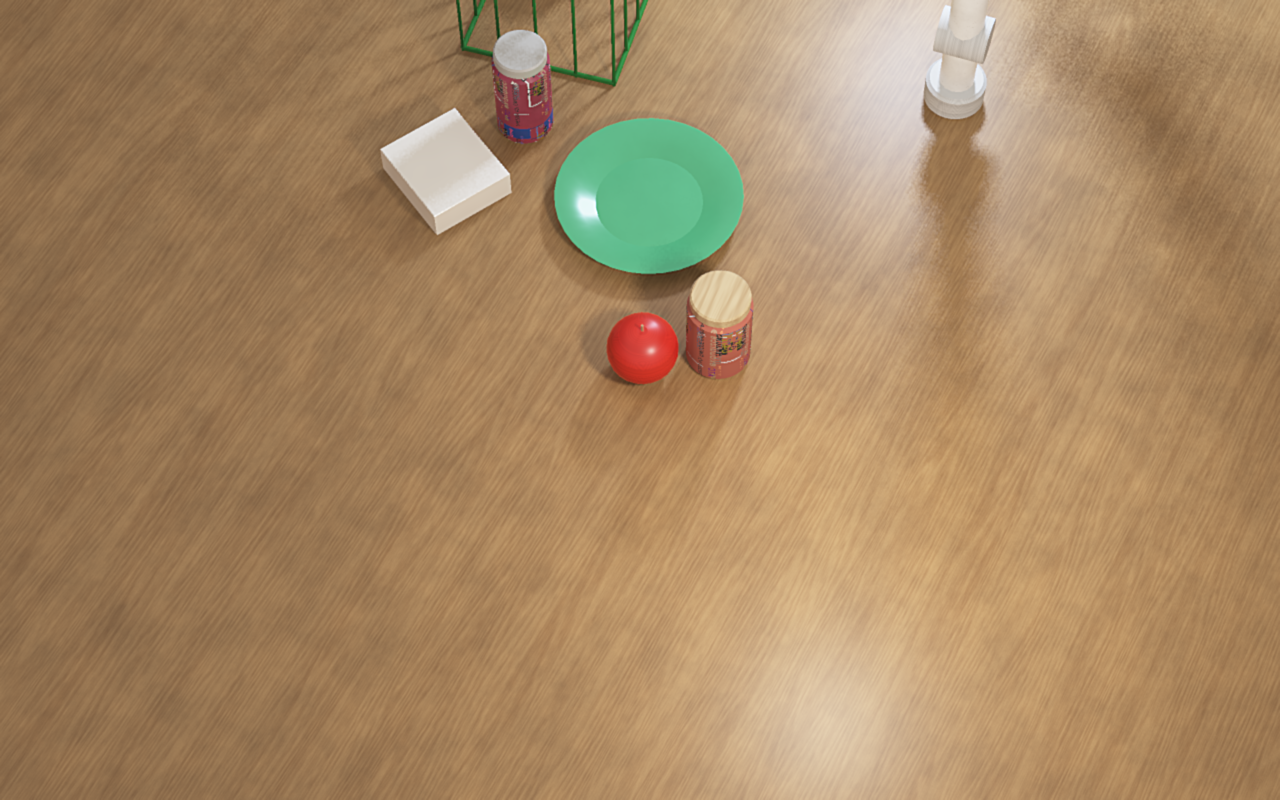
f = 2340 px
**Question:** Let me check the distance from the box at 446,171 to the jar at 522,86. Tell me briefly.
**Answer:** Around 13 cm, point to point.

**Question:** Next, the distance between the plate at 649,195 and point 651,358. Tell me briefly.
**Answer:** Best guess: 25 cm.

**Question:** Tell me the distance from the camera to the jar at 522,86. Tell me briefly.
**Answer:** Depth: 254 cm.

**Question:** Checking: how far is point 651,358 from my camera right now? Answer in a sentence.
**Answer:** It's roughly 242 cm from the lens.

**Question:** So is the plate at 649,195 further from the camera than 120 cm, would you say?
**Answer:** yep

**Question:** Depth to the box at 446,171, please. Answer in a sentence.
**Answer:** It's 257 cm away.

